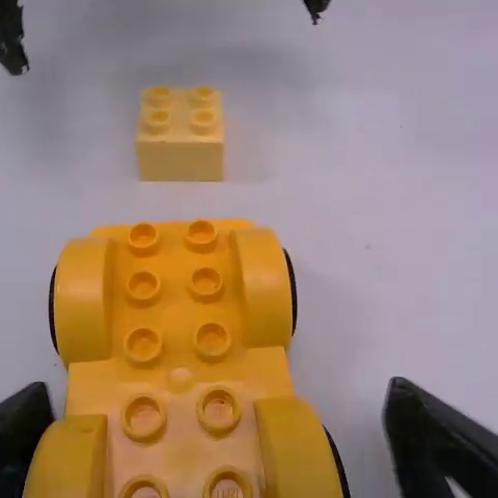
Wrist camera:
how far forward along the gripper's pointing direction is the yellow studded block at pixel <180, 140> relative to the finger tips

7.8 centimetres.

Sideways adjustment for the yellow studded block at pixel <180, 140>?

Left by 1.4 centimetres.

